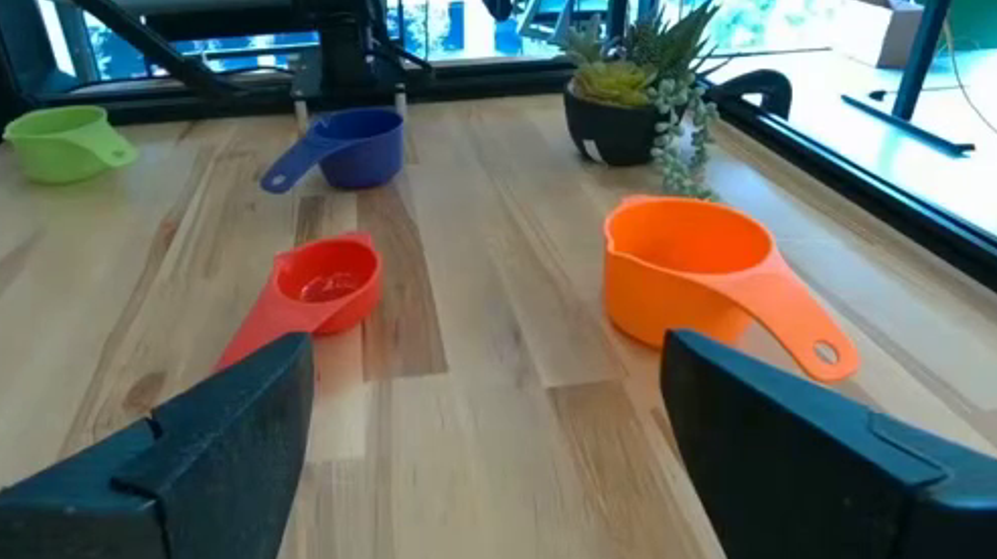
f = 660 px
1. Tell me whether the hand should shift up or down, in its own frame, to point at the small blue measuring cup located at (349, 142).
down
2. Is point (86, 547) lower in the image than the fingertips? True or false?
true
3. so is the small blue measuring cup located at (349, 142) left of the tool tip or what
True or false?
true
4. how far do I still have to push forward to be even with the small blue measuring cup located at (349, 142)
40.3 cm
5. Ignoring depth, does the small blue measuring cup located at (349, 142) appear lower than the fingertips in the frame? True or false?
false
